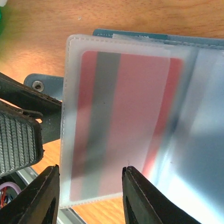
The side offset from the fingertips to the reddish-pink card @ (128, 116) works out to 2 cm right.
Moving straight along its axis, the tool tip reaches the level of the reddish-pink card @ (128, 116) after 1 cm.
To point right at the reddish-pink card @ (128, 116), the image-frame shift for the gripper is up.
